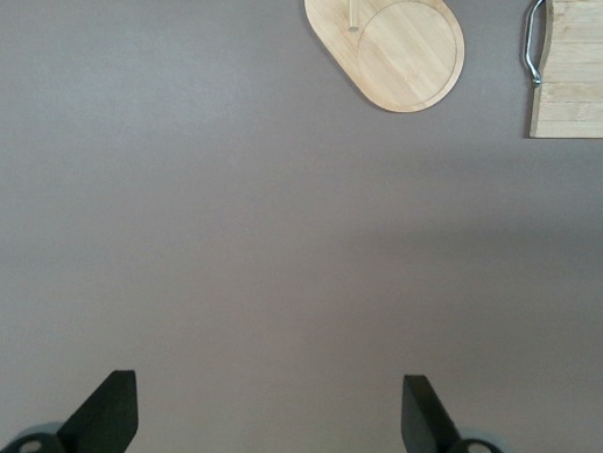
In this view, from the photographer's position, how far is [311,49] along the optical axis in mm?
552

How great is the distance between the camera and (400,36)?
53.8cm

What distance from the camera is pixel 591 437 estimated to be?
2.200 feet

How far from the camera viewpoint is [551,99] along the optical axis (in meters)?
0.547

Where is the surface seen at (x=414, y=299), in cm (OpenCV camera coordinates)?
(15.6, 10.1, 62.5)

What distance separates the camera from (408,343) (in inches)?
25.22

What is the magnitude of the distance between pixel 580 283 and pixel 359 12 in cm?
46.2

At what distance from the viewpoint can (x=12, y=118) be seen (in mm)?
576

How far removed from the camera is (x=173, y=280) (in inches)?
24.58

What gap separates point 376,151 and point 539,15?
0.248m

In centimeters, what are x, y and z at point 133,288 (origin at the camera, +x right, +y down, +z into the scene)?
(-23.4, 8.7, 62.8)

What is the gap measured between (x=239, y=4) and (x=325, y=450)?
24.94 inches

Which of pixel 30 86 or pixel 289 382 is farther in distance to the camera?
pixel 289 382

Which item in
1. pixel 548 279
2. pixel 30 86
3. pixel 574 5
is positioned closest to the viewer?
pixel 574 5

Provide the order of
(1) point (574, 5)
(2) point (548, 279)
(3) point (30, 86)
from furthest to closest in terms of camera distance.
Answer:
1. (2) point (548, 279)
2. (3) point (30, 86)
3. (1) point (574, 5)

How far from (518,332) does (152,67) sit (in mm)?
606

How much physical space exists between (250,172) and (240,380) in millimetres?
304

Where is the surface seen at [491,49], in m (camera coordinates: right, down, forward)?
(0.231, -0.215, 0.549)

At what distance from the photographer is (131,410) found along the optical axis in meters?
0.149

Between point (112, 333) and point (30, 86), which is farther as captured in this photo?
point (112, 333)

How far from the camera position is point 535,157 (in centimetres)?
57.8

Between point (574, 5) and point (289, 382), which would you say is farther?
point (289, 382)

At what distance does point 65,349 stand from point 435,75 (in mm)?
631
